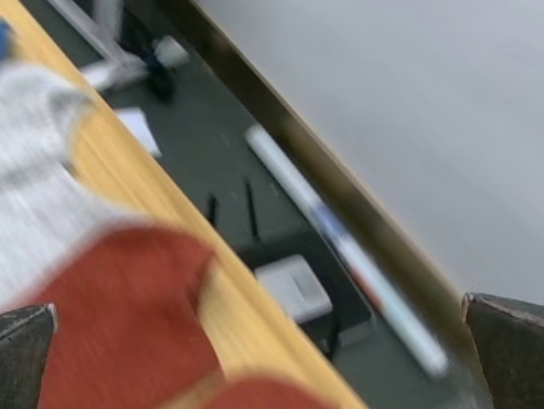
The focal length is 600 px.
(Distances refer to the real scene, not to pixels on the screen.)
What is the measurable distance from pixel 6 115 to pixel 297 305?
0.75m

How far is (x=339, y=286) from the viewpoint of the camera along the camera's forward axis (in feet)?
3.56

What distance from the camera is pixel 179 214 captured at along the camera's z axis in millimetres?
342

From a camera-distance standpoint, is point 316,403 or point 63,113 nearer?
point 316,403

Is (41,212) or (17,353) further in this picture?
(41,212)

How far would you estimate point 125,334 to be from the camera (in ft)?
0.90

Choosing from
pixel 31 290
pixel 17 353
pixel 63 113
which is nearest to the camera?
pixel 17 353

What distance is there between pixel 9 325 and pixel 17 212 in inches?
9.76

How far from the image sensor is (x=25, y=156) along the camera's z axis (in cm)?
33.5

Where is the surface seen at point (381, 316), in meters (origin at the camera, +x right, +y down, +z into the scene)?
(0.199, 0.206, 1.102)

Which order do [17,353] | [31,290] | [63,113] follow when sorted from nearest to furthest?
[17,353] < [31,290] < [63,113]

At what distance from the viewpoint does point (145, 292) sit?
285 mm

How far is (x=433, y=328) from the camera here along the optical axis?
113.4 cm

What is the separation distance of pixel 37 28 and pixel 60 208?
0.16m

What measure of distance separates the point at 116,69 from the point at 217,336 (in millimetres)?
1062

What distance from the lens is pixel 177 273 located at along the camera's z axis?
0.29 meters

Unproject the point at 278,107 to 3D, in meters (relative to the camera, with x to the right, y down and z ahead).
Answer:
(0.009, -0.198, 1.252)

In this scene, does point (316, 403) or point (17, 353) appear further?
point (316, 403)

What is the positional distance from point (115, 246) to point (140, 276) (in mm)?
21

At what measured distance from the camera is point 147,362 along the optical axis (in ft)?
0.88

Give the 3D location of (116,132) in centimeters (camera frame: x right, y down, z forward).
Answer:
(-9.8, -4.6, 37.1)

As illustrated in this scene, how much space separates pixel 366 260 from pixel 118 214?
0.86m

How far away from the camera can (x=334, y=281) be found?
3.566 feet
